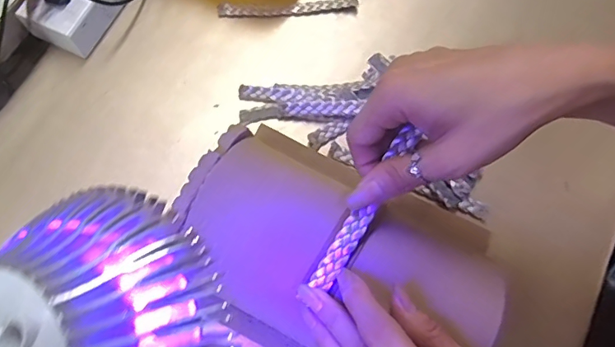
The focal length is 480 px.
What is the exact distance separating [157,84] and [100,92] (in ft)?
0.186

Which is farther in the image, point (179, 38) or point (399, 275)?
point (179, 38)

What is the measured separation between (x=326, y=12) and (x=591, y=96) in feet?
0.897

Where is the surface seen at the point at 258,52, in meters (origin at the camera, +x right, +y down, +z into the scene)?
(-0.048, -0.118, 0.461)

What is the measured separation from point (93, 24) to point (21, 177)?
0.526ft

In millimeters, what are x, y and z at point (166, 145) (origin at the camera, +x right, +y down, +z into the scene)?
(-134, -27, 443)

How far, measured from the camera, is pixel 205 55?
463 millimetres

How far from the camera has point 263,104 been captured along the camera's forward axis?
43.7cm

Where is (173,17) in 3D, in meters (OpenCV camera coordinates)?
(-0.134, -0.155, 0.462)

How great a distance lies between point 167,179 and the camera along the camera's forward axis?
420 mm

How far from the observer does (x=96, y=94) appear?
44.9 centimetres

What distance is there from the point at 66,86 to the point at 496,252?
41.7cm

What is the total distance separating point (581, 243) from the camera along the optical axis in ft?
1.380

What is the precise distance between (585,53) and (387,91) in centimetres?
9.3

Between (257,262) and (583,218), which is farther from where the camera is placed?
(583,218)

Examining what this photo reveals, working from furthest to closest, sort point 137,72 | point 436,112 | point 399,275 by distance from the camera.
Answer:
point 137,72
point 399,275
point 436,112

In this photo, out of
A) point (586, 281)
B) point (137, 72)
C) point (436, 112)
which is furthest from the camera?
point (137, 72)

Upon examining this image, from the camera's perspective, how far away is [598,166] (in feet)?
1.390

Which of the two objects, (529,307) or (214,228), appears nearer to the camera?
(214,228)

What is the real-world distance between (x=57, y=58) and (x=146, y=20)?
0.095m

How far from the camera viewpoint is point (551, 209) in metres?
0.433

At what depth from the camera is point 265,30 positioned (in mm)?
463

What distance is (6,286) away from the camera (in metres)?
0.107
